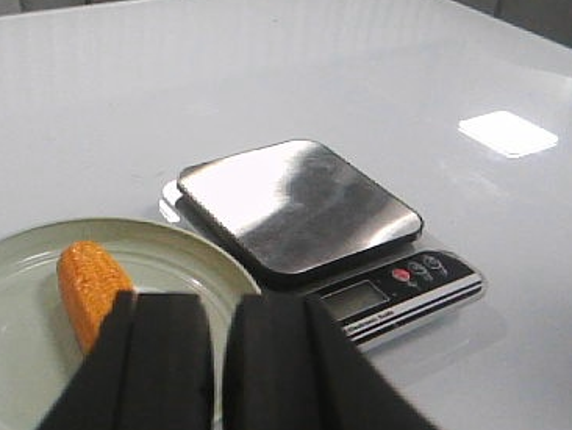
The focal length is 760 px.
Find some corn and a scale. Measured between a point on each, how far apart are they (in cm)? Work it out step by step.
Corn: at (91, 277), depth ≈ 44.5 cm
Scale: at (310, 225), depth ≈ 51.9 cm
Gap across the image ≈ 13.8 cm
Depth gap = 51.9 − 44.5 = 7.4 cm
Straight-line distance = √(gap across the image² + depth gap²) = √(13.8² + 7.4²) = 15.7 cm
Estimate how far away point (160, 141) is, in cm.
68.7
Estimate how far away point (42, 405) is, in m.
0.406
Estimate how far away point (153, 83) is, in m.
0.790
